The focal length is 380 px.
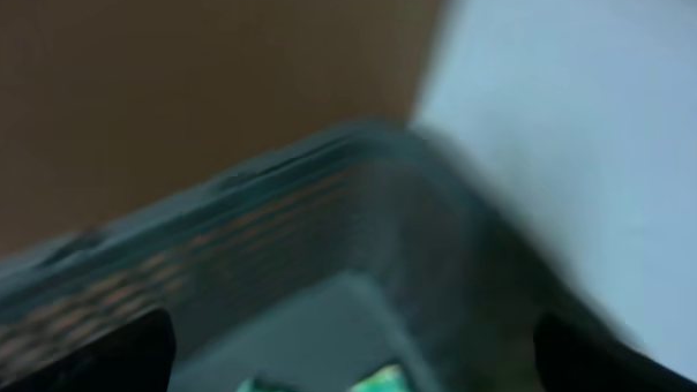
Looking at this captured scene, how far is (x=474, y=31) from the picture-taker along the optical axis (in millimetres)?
407

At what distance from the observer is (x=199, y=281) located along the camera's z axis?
33.5cm

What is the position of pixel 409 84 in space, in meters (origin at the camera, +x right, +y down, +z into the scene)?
(0.072, -0.132, 0.444)

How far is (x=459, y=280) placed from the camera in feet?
1.134

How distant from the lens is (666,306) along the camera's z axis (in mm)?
421

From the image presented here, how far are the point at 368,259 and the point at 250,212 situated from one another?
0.194 metres

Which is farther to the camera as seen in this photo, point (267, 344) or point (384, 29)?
point (267, 344)

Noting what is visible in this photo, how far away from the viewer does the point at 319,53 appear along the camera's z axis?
0.345 meters

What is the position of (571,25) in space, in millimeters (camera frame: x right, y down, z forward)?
(202, -154, 336)

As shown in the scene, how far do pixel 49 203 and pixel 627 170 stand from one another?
1.724ft

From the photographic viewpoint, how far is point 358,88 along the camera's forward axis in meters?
0.404

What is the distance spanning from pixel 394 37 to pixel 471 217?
0.203 meters

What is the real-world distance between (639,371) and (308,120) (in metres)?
0.360

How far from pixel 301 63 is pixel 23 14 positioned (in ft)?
0.633

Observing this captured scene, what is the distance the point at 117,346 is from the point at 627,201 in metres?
0.468

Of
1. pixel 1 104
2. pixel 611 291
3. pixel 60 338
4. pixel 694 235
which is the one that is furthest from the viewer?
pixel 611 291

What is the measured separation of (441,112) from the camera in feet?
1.616

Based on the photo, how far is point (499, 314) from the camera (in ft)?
1.051

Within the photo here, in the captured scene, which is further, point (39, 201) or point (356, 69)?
point (356, 69)

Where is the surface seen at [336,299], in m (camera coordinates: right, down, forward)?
(-0.016, 0.135, 0.490)

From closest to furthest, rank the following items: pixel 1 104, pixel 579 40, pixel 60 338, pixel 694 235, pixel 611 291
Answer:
1. pixel 1 104
2. pixel 60 338
3. pixel 579 40
4. pixel 694 235
5. pixel 611 291

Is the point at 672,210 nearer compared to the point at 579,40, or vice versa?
the point at 579,40

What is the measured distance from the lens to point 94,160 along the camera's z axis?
11.66 inches
